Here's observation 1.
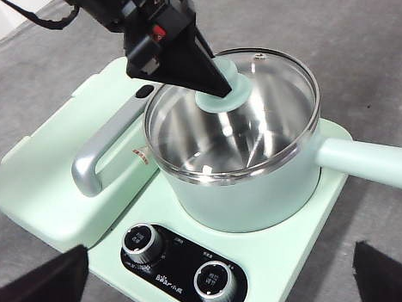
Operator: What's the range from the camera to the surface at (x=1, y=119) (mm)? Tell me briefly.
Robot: The surface at (x=1, y=119) sits 682 millimetres from the camera.
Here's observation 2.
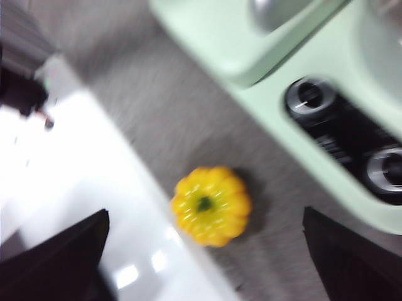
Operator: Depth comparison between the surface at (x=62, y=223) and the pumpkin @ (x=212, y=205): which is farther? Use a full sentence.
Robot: Comparing the surface at (x=62, y=223) with the pumpkin @ (x=212, y=205), the object at greater depth is the surface at (x=62, y=223).
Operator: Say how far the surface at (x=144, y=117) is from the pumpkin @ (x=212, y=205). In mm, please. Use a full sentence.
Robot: A string stretched from the surface at (x=144, y=117) to the pumpkin @ (x=212, y=205) would measure 166 millimetres.
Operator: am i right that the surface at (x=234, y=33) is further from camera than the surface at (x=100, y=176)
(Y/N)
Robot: N
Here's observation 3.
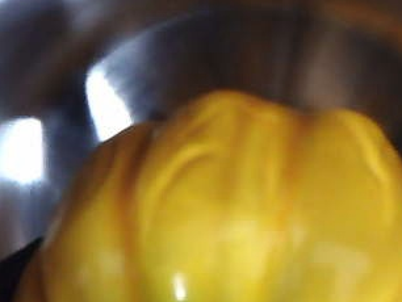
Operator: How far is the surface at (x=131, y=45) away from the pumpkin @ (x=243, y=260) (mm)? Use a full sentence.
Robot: The distance separating the surface at (x=131, y=45) and the pumpkin @ (x=243, y=260) is roughly 75 millimetres.
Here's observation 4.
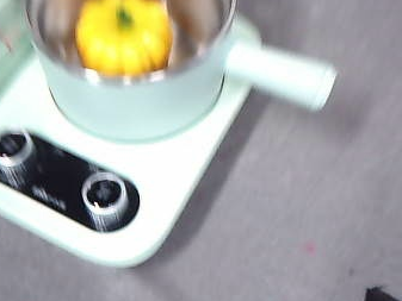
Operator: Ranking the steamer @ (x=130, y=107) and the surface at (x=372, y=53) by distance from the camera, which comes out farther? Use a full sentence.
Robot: Comparing how far the steamer @ (x=130, y=107) and the surface at (x=372, y=53) are from the camera, the farther is the surface at (x=372, y=53).
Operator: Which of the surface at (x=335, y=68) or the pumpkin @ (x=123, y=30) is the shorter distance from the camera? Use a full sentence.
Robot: Between the pumpkin @ (x=123, y=30) and the surface at (x=335, y=68), the nearer to the camera turns out to be the pumpkin @ (x=123, y=30).
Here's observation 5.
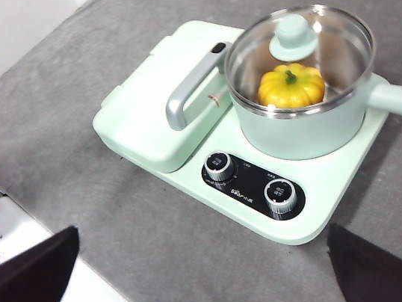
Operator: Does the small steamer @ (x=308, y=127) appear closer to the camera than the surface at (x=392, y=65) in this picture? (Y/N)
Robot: Y
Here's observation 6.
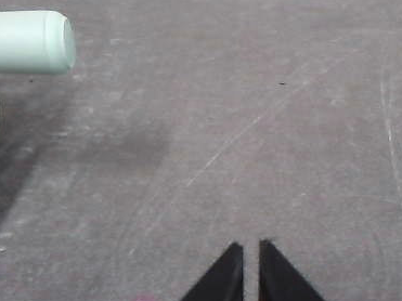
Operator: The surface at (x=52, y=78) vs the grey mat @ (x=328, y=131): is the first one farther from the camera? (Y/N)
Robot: Y
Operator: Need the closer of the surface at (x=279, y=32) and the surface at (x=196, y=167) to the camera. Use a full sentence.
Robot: Measured from the camera, the closer of the surface at (x=279, y=32) and the surface at (x=196, y=167) is the surface at (x=196, y=167).
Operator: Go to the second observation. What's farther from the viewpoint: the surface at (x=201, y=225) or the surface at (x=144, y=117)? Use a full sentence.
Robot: Between the surface at (x=201, y=225) and the surface at (x=144, y=117), the one lying at greater depth is the surface at (x=144, y=117).
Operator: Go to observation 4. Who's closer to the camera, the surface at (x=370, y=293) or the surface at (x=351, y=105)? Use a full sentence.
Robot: Checking the surface at (x=370, y=293) against the surface at (x=351, y=105), the one with less depth is the surface at (x=370, y=293).
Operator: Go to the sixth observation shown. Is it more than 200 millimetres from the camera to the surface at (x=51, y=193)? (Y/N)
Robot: Y
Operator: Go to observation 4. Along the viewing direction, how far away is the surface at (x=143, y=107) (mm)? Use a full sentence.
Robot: Looking through the camera, the surface at (x=143, y=107) is about 395 millimetres away.
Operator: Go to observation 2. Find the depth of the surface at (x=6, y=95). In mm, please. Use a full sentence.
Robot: The distance between the lens and the surface at (x=6, y=95) is 407 millimetres.
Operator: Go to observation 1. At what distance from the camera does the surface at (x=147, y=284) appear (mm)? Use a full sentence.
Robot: The distance from the camera to the surface at (x=147, y=284) is 348 millimetres.
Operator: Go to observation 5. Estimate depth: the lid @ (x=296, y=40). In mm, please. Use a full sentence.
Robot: Relative to the camera, the lid @ (x=296, y=40) sits at a depth of 341 millimetres.
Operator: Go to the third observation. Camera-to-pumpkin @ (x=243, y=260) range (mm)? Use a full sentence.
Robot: Seen from the camera, the pumpkin @ (x=243, y=260) lies at a depth of 80 millimetres.
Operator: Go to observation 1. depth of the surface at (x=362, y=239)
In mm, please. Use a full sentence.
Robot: The distance from the camera to the surface at (x=362, y=239) is 377 millimetres.
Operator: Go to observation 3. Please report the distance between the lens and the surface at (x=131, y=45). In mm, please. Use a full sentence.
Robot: The surface at (x=131, y=45) lies at roughly 139 millimetres from the camera.
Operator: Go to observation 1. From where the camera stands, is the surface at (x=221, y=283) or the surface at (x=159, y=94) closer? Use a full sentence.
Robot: Between the surface at (x=221, y=283) and the surface at (x=159, y=94), the one that comes first in depth is the surface at (x=221, y=283).
